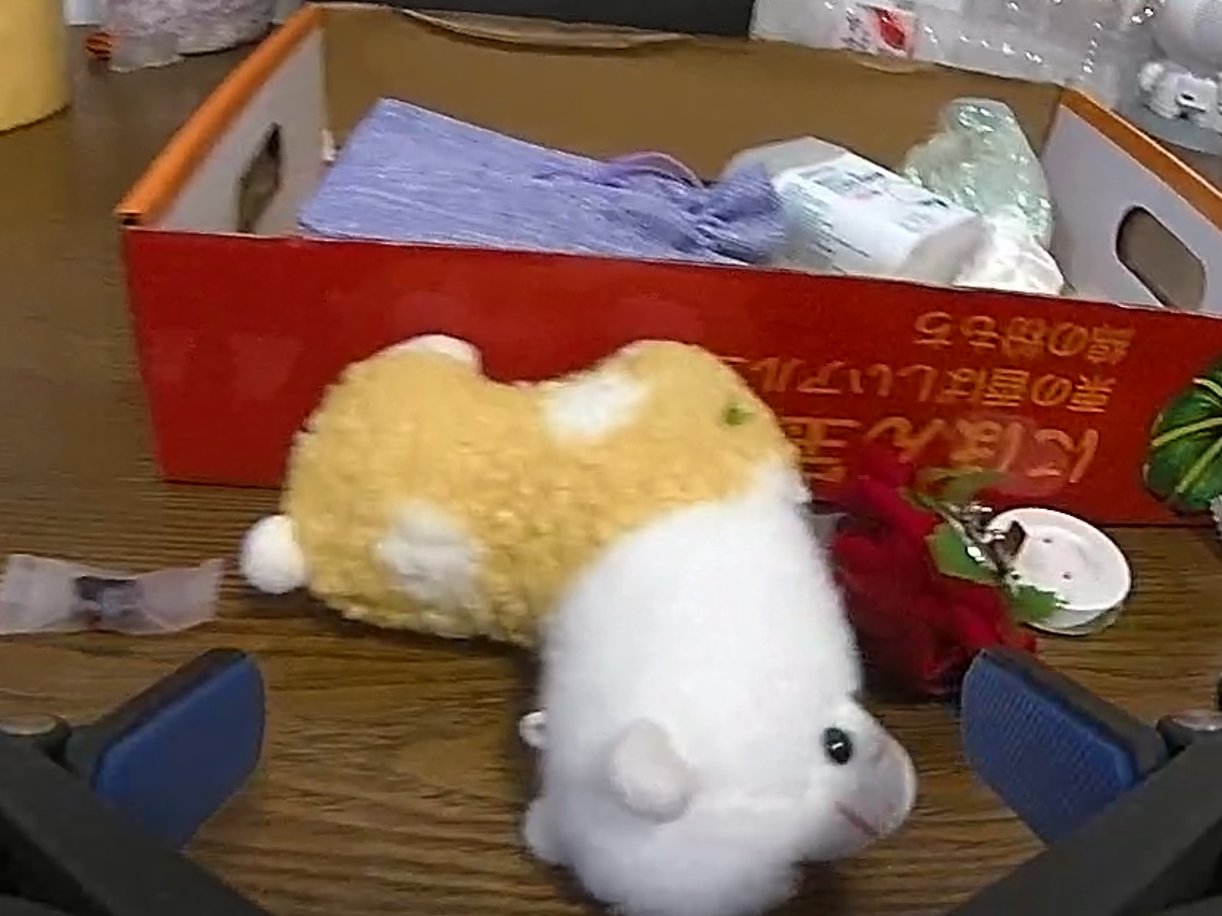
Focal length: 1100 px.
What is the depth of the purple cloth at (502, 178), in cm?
32.9
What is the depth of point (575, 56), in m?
0.435
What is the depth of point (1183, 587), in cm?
27.1
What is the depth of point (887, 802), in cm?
16.9
